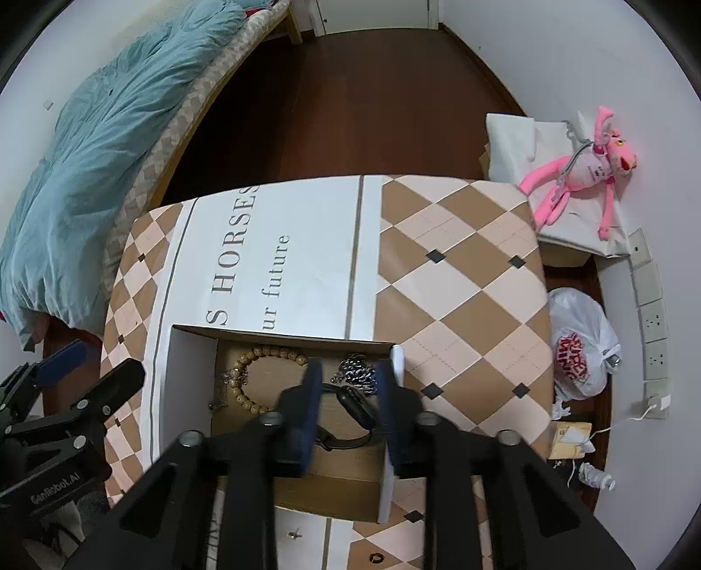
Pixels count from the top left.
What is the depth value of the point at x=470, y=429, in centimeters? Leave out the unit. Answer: 19.0
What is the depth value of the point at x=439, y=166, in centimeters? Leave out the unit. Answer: 79.4
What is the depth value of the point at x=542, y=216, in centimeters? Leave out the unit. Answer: 45.6
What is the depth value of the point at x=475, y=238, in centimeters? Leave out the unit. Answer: 23.5
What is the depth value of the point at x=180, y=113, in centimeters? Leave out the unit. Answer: 44.3
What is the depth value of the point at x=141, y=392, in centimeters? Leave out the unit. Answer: 24.5
